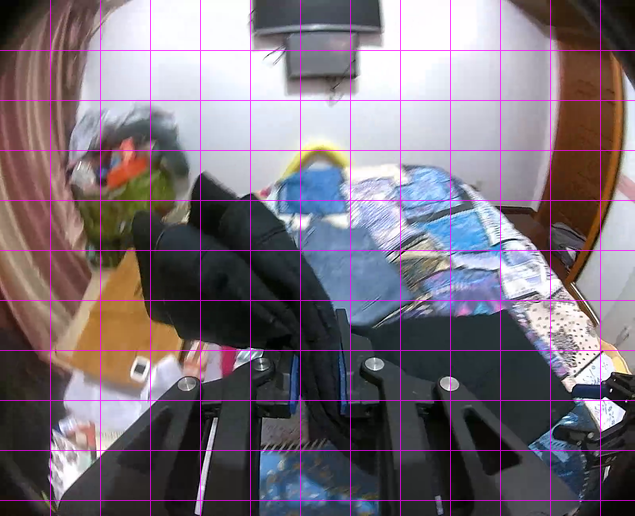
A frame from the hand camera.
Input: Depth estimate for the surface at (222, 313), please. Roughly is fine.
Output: Looks like 0.09 m.
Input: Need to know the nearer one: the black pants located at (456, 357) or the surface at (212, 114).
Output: Looks like the black pants located at (456, 357).
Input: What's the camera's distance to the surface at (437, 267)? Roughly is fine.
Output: Somewhere near 0.41 m.
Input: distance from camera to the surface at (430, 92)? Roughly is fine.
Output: 1.18 m from the camera.
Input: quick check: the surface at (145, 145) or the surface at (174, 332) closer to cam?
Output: The surface at (174, 332) is nearer the lens.
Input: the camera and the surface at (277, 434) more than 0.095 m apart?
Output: yes
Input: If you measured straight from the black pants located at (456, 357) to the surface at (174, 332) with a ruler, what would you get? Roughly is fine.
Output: Approximately 0.48 m.
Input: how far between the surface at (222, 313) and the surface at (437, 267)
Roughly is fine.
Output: I'd say 0.41 m.
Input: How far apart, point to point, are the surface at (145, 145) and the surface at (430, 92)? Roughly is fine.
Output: Best guess: 1.77 m.
